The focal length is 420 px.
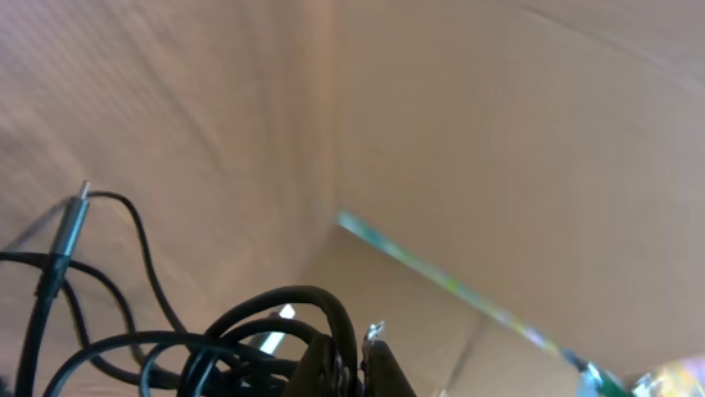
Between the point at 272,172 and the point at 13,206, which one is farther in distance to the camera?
the point at 272,172

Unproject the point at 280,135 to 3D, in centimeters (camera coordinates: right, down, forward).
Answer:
(-10.4, -9.1, 61.1)

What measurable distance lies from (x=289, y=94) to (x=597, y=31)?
0.370 metres

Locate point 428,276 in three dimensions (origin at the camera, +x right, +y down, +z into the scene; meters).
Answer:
(0.197, 0.203, 1.074)

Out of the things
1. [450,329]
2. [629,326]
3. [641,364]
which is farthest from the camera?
[450,329]

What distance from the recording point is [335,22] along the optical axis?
588 millimetres

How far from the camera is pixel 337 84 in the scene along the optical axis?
69.4cm

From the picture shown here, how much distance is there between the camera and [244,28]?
43.3cm

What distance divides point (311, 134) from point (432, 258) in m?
0.468

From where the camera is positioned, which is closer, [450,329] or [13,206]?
[13,206]

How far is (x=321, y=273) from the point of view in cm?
107.0

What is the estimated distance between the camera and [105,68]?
31.8 cm

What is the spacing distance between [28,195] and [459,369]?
0.906m

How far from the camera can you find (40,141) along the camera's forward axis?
301mm

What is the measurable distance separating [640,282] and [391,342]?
54.1 cm

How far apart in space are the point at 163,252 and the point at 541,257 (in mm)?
622

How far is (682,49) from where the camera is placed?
388 mm

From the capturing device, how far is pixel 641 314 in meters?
0.711

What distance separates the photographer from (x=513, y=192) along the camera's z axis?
0.663 metres

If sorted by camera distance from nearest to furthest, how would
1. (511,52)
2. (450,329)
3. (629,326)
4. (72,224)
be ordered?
1. (72,224)
2. (511,52)
3. (629,326)
4. (450,329)

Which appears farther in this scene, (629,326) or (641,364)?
(641,364)

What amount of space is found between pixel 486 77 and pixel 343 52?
221 mm

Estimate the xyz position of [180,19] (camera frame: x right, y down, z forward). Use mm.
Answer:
(-145, -151, 357)
